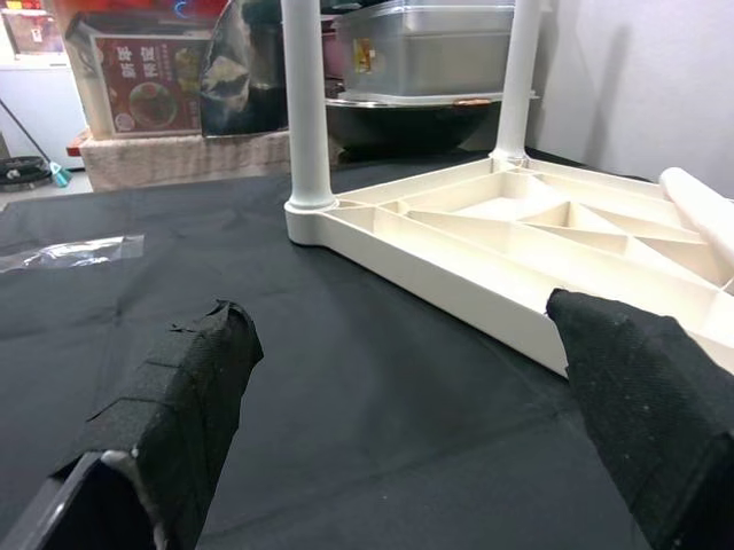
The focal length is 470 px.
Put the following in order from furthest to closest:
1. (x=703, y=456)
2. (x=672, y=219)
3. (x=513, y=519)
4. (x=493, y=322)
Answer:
(x=672, y=219), (x=493, y=322), (x=513, y=519), (x=703, y=456)

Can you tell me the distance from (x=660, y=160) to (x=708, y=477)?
2.297 feet

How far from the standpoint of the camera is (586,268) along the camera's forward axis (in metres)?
0.369

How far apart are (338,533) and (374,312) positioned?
0.580 feet

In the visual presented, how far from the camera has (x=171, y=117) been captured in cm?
97.1

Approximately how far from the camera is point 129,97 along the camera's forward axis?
0.935 meters

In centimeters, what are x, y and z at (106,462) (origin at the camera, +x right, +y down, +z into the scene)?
(-3.2, 2.3, 5.7)

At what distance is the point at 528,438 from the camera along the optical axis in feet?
0.789

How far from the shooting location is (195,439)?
0.241ft

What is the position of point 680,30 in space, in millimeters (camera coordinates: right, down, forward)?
(391, -308, 589)

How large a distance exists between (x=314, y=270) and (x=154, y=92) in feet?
2.457

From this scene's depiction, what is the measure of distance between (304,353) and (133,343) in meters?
0.118

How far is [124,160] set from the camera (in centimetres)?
94.3

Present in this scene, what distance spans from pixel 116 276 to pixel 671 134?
2.231 feet

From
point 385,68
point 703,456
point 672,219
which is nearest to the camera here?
point 703,456

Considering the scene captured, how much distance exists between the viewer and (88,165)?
0.924 m

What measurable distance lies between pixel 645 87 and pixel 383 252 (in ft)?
1.643

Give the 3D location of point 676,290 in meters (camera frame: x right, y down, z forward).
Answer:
(0.213, 0.011, 0.326)

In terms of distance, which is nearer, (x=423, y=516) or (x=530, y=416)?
(x=423, y=516)

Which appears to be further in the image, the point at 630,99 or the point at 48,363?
the point at 630,99

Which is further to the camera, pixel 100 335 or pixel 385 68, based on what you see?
pixel 385 68

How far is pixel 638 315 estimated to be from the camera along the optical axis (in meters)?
0.080

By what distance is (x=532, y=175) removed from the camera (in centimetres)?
57.2
